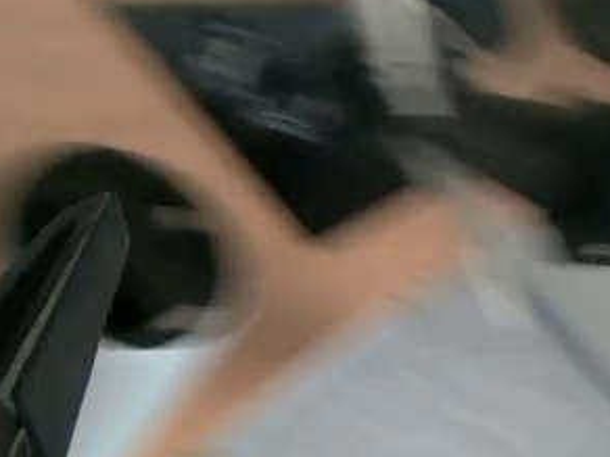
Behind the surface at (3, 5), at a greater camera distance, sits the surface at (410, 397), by 107.8 cm.
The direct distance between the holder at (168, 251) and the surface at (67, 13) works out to 53.3 cm.
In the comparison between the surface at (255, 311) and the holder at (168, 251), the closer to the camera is the holder at (168, 251).
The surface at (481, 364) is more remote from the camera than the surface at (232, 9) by 107.1 cm.
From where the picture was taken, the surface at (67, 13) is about 79.3 cm away.
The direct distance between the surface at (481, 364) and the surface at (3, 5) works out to 171.1 cm.
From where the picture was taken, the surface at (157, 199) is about 39.3 cm away.
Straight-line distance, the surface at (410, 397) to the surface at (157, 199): 154.6 cm.
